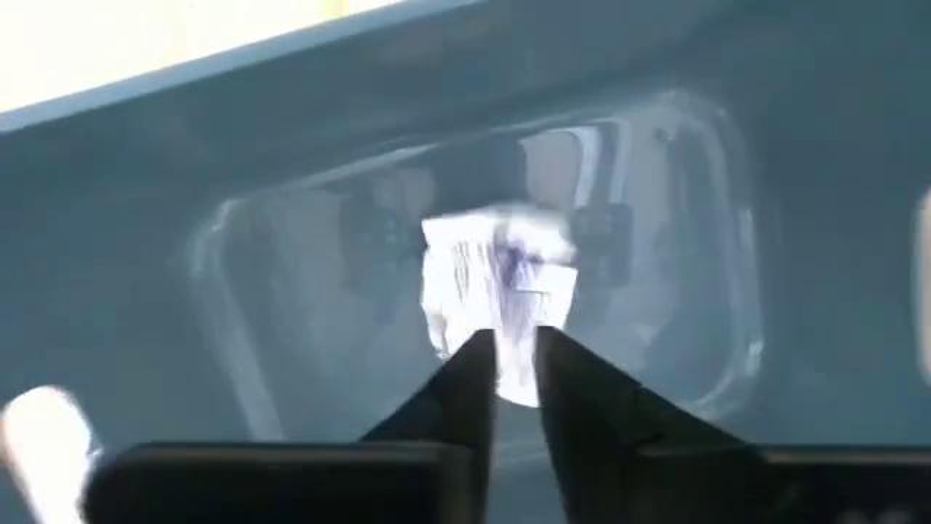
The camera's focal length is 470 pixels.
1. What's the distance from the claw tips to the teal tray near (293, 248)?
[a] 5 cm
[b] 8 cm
b
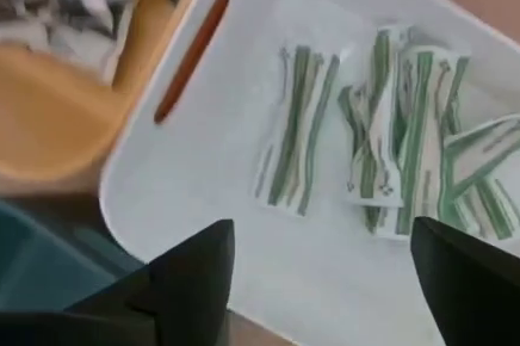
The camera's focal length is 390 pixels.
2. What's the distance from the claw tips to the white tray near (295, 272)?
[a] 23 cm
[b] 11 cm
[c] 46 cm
b
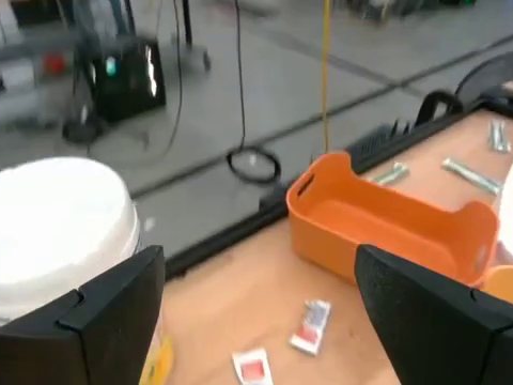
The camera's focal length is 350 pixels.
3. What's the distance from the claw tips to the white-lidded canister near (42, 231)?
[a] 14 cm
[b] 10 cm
a
